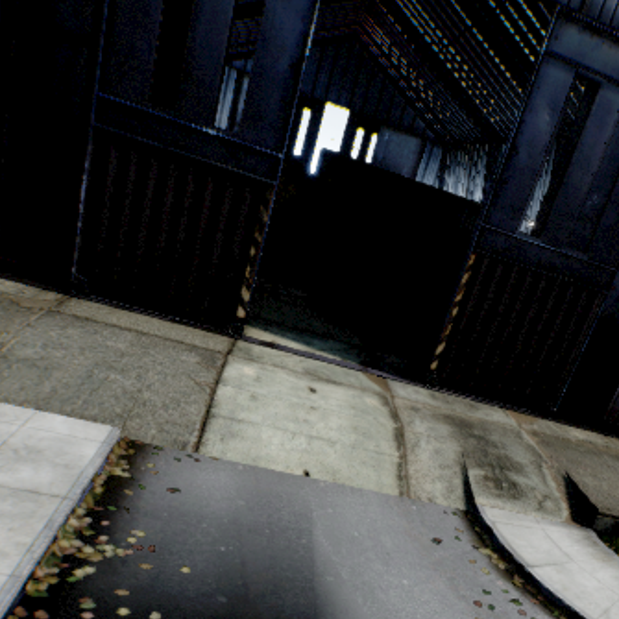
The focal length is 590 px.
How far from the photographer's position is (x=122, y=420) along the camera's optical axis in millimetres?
12005

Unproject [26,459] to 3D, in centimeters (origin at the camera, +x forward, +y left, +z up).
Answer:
(1001, 453, -253)

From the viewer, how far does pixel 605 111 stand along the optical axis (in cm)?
1639

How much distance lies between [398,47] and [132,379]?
45.0 m

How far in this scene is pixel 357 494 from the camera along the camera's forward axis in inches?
467

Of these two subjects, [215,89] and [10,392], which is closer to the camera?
[10,392]

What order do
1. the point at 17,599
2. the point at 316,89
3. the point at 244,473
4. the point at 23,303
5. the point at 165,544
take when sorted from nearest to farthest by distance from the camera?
the point at 17,599 < the point at 165,544 < the point at 244,473 < the point at 23,303 < the point at 316,89

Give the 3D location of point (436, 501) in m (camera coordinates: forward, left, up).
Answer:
(12.32, -2.83, -4.28)

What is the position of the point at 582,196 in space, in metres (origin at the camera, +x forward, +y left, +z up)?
(16.86, -7.85, 3.11)

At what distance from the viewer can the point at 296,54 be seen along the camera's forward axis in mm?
16171

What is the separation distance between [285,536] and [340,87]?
56974 millimetres

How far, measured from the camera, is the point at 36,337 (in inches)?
544

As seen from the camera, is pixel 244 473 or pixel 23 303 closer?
pixel 244 473

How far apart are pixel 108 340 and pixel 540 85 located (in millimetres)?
12759

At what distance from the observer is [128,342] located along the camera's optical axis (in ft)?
49.2

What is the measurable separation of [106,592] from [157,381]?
6.17 meters

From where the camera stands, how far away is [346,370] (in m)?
17.5

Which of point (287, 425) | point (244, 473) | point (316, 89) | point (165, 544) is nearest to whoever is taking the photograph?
point (165, 544)

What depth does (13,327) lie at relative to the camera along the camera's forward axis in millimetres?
14012

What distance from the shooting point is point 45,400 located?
11999 millimetres

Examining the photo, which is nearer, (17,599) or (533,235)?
(17,599)

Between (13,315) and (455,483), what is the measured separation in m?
10.9

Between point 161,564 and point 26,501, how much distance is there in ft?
7.17
